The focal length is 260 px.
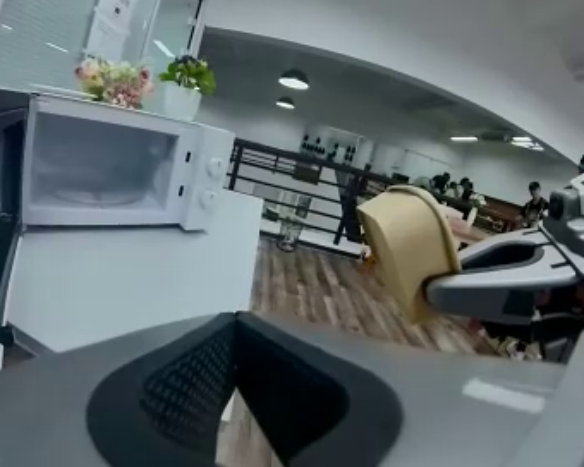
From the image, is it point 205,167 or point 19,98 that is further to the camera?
point 205,167

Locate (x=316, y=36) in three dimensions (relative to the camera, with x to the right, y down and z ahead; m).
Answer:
(0.335, -1.974, 2.209)

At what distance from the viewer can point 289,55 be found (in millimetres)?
3366

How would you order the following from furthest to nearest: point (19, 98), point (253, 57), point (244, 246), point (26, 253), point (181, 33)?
point (253, 57) → point (181, 33) → point (244, 246) → point (26, 253) → point (19, 98)

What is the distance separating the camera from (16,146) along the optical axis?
0.225m

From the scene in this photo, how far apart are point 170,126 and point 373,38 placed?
2780 millimetres

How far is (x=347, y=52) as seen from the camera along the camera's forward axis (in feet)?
7.483

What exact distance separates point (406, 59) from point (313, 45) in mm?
1011

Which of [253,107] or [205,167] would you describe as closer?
[205,167]

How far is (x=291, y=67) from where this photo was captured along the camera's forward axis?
342.9 cm

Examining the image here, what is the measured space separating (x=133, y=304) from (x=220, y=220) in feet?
1.417

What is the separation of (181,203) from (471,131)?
505.6 centimetres

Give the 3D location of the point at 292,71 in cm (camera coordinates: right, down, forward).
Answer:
(9.1, -240.3, 342.1)

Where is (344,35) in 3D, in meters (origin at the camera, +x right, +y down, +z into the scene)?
(0.626, -1.993, 2.217)

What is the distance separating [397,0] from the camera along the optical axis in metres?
2.114

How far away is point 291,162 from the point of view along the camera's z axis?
3.194 m

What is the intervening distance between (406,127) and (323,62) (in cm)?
165.5

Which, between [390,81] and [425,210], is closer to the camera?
[425,210]

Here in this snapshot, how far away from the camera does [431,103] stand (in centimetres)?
375.8

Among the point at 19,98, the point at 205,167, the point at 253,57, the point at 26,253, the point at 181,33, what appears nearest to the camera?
the point at 19,98

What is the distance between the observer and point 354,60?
7.804 ft

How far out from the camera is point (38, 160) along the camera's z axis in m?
0.356

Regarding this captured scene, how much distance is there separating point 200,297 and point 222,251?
0.590ft
